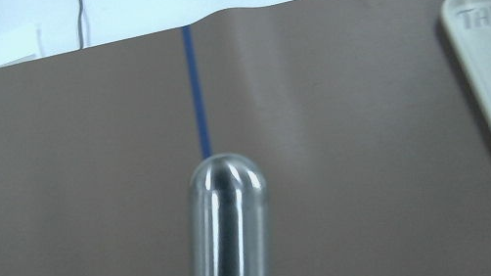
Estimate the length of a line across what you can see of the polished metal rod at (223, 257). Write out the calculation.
Physical size ~ 1.9 cm
Opposite edges: (192, 258), (267, 256)
Size in the image = sqrt((267 - 192)**2 + (258 - 256)**2) = 75 px
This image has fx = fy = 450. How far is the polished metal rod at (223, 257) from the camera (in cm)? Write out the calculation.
Distance = focal length * physical size / size in the image = 450 * 1.9 / 75 = 11.4 cm
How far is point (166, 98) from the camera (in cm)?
48.0
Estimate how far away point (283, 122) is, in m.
0.45
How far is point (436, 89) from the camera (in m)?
0.44
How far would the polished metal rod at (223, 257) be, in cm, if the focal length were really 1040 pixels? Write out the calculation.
Distance = focal length * physical size / size in the image = 1040 * 1.9 / 75 = 26.3 cm
